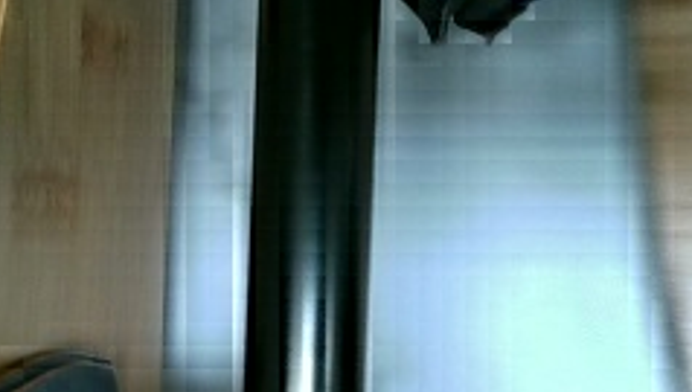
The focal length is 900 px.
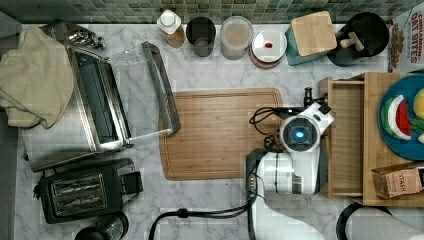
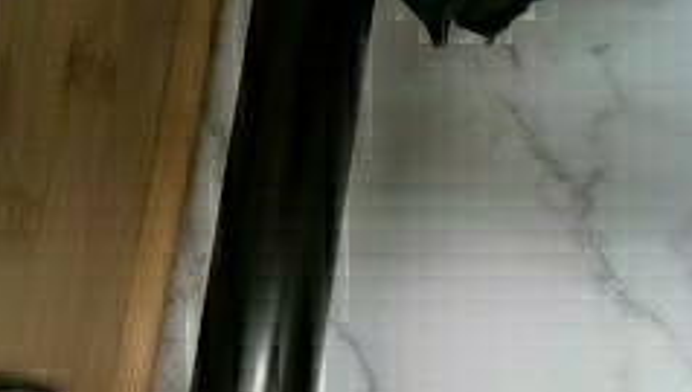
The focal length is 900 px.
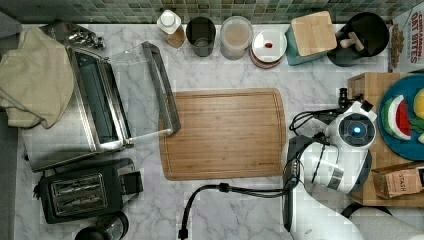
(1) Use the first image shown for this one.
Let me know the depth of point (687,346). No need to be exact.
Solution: 21 cm
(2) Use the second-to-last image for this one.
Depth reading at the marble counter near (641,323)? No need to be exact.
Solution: 20 cm
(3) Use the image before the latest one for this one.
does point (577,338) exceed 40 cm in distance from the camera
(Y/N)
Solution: N
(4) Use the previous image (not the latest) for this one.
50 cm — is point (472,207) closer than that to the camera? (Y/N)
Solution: Y
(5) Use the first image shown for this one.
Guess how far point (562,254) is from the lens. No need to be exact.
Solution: 21 cm
